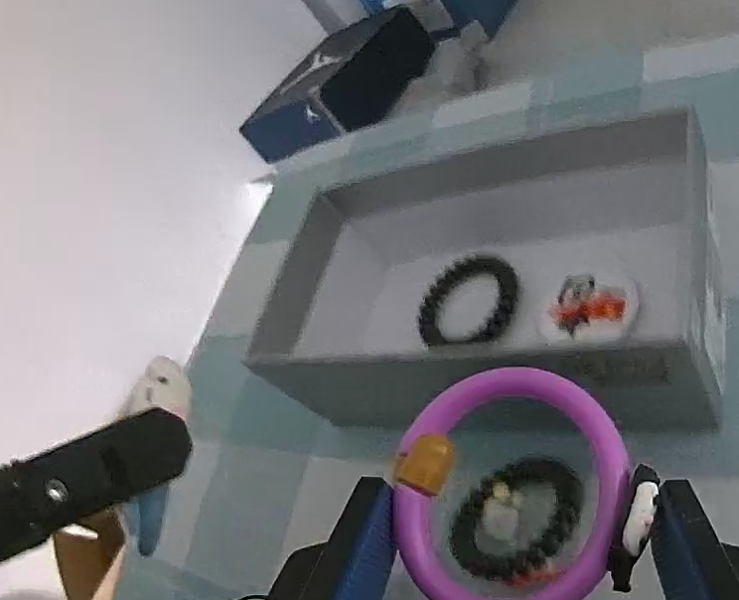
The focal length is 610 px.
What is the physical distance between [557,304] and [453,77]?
99.8 cm

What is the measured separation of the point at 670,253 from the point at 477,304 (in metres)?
0.091

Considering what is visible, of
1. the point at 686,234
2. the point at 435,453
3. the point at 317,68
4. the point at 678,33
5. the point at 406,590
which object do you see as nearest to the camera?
the point at 435,453

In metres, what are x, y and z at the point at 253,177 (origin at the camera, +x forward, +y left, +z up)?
(1.263, 0.251, 0.255)

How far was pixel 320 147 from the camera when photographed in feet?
1.565

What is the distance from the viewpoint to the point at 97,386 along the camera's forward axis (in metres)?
1.027

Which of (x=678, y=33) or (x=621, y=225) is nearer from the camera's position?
(x=621, y=225)

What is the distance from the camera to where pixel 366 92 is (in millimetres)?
1095

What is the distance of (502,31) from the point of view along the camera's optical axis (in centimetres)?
137.7

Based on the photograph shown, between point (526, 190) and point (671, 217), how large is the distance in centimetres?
6.3

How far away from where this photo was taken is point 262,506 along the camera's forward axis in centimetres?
29.6

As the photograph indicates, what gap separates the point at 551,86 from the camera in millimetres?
346

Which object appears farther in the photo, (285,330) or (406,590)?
(285,330)

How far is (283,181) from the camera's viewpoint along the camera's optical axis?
0.483m

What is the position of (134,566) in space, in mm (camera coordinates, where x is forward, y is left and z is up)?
(336, 155, -157)

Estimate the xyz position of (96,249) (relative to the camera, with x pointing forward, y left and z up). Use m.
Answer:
(1.030, 0.499, 0.093)

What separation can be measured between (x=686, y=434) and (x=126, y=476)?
0.175m

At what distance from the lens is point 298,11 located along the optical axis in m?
1.320

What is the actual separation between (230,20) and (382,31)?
0.341 metres

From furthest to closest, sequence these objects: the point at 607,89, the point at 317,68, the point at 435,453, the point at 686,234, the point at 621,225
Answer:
1. the point at 317,68
2. the point at 607,89
3. the point at 621,225
4. the point at 686,234
5. the point at 435,453

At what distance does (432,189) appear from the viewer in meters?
0.276

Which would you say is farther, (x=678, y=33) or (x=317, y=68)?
(x=317, y=68)

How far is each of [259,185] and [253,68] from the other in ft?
0.856
